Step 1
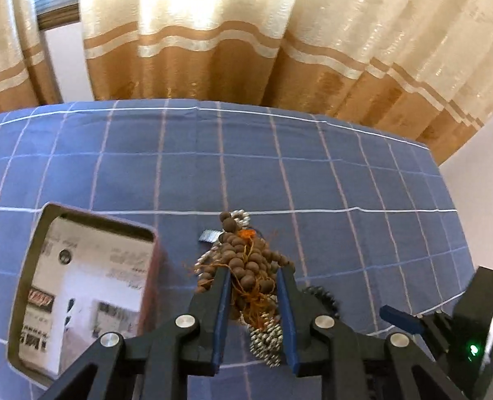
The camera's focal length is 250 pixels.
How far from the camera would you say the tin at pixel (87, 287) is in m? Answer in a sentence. From the lens, the tin at pixel (87, 287) is about 0.231 m away.
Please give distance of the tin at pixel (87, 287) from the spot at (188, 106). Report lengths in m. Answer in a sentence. The real-world distance between the tin at pixel (87, 287) and the spot at (188, 106) is approximately 0.307 m.
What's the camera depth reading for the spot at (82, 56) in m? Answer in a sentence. The spot at (82, 56) has a depth from the camera of 0.583 m.
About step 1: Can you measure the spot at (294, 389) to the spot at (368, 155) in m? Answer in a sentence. Taking depth into account, the spot at (294, 389) and the spot at (368, 155) are 0.409 m apart.
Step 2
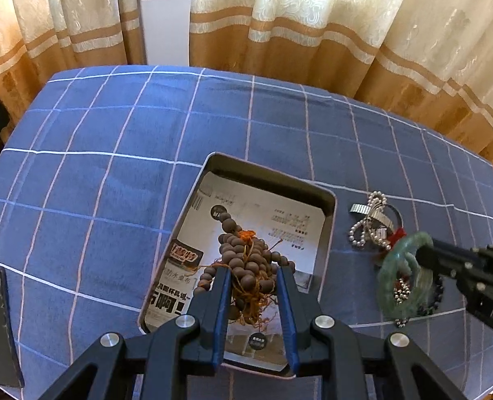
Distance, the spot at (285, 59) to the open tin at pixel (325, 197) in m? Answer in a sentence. The vector from the spot at (285, 59) to the open tin at pixel (325, 197) has a length of 0.570 m.
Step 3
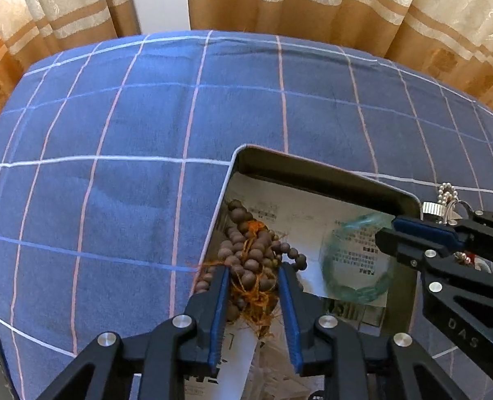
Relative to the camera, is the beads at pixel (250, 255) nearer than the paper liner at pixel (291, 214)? yes
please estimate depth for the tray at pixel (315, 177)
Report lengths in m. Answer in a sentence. Measured from the camera, the tray at pixel (315, 177) is 0.185 m away.
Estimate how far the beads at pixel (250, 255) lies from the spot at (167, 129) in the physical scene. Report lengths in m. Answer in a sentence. The spot at (167, 129) and the beads at pixel (250, 255) sit about 0.152 m from each other.
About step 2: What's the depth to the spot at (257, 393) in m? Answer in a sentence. The spot at (257, 393) has a depth from the camera of 0.200 m.
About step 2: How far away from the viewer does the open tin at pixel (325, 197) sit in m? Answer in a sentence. The depth at the open tin at pixel (325, 197) is 0.276 m.
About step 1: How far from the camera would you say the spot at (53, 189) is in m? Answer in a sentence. Measured from the camera, the spot at (53, 189) is 0.273 m away.
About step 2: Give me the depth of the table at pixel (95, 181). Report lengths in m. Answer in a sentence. The table at pixel (95, 181) is at a depth of 0.283 m.
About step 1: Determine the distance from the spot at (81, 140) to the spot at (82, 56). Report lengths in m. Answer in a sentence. Measured in 3D, the distance from the spot at (81, 140) to the spot at (82, 56) is 0.538 m.
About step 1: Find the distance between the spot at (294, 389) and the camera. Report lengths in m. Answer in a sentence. From the lens, the spot at (294, 389) is about 0.222 m away.
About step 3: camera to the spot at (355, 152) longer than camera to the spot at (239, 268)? yes
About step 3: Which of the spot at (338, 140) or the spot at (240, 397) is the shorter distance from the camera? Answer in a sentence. Looking at the spot at (338, 140) and the spot at (240, 397), what sits nearer the lens is the spot at (240, 397).
